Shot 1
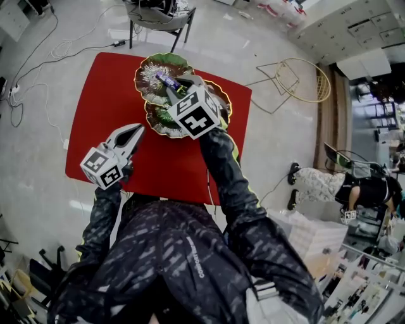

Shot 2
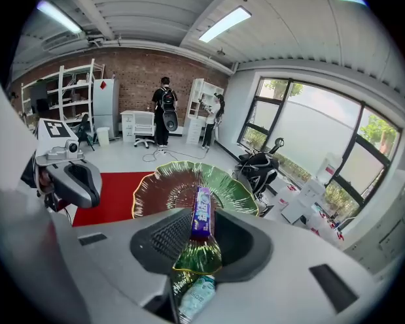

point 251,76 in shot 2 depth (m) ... 2.12
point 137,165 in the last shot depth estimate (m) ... 1.62
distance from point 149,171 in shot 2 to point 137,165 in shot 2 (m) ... 0.27
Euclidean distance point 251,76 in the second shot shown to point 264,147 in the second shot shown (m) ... 2.13
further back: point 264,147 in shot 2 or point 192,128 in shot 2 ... point 192,128 in shot 2
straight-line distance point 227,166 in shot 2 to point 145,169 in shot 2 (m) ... 1.86
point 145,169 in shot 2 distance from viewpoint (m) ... 1.62
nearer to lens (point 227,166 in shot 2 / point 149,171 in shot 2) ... point 149,171 in shot 2
